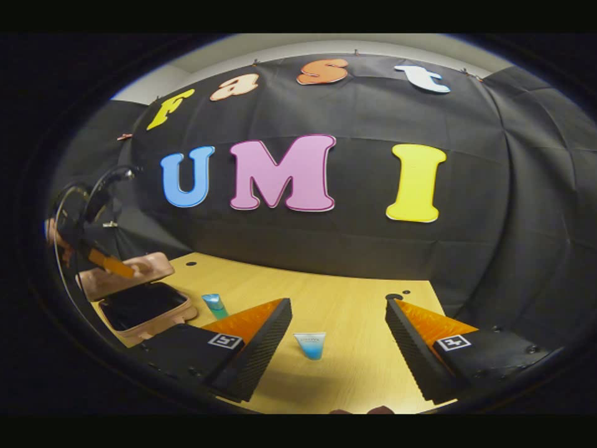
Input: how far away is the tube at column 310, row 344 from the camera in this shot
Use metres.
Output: 0.252m
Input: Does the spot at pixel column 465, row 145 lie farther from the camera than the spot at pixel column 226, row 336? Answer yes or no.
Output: yes
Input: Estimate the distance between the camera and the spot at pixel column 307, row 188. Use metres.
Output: 0.570m
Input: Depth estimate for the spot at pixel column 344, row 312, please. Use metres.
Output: 0.448m
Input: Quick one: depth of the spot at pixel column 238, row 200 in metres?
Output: 0.658m
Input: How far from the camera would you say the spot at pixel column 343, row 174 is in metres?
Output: 0.529m
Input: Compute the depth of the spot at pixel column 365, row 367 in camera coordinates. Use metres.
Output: 0.238m
